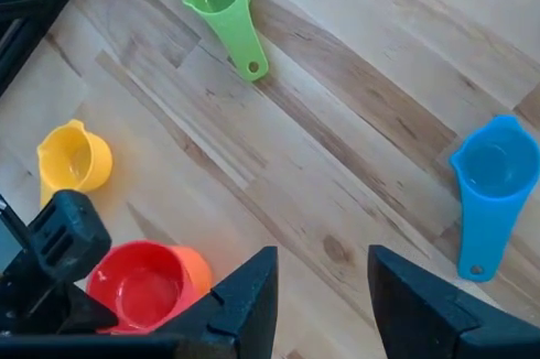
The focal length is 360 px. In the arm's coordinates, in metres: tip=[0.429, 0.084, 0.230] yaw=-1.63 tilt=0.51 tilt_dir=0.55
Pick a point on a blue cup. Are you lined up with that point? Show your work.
Blue cup: at (496, 161)
Where the gripper would land: (382, 232)
Offset right in the picture ≈ 0.096 m
Offset up in the picture ≈ 0.061 m
Picture right, in the arm's axes = (cos(yaw), sin(yaw)) = (cos(-1.63), sin(-1.63)) = (-0.059, -0.998)
Picture up, in the arm's axes = (-sin(yaw), cos(yaw)) = (0.998, -0.059)
Move = offset right * picture right + offset up * picture up = 0.096 * (-0.059, -0.998) + 0.061 * (0.998, -0.059) = (0.055, -0.099) m
New position = tip + move = (0.429, 0.084) + (0.055, -0.099) = (0.484, -0.015) m
Distance to move = sqrt(0.055^2 + (-0.099)^2) = 0.113 m
Lined up (within 0.02 m)? 0.113 >= 0.02, so no
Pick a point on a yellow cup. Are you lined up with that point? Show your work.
Yellow cup: at (74, 154)
Where the gripper would land: (382, 232)
Offset right in the picture ≈ -0.338 m
Offset up in the picture ≈ 0.083 m
Picture right, in the arm's axes = (cos(yaw), sin(yaw)) = (cos(-1.63), sin(-1.63)) = (-0.059, -0.998)
Picture up, in the arm's axes = (-sin(yaw), cos(yaw)) = (0.998, -0.059)
Move = offset right * picture right + offset up * picture up = -0.338 * (-0.059, -0.998) + 0.083 * (0.998, -0.059) = (0.103, 0.332) m
New position = tip + move = (0.429, 0.084) + (0.103, 0.332) = (0.532, 0.416) m
Distance to move = sqrt(0.103^2 + 0.332^2) = 0.348 m
Lined up (within 0.02 m)? 0.348 >= 0.02, so no
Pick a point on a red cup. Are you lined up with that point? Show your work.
Red cup: at (140, 285)
Where the gripper would land: (382, 232)
Offset right in the picture ≈ -0.229 m
Offset up in the picture ≈ -0.056 m
Picture right, in the arm's axes = (cos(yaw), sin(yaw)) = (cos(-1.63), sin(-1.63)) = (-0.059, -0.998)
Picture up, in the arm's axes = (-sin(yaw), cos(yaw)) = (0.998, -0.059)
Move = offset right * picture right + offset up * picture up = -0.229 * (-0.059, -0.998) + (-0.056) * (0.998, -0.059) = (-0.042, 0.232) m
New position = tip + move = (0.429, 0.084) + (-0.042, 0.232) = (0.387, 0.316) m
Distance to move = sqrt((-0.042)^2 + 0.232^2) = 0.236 m
Lined up (within 0.02 m)? 0.236 >= 0.02, so no
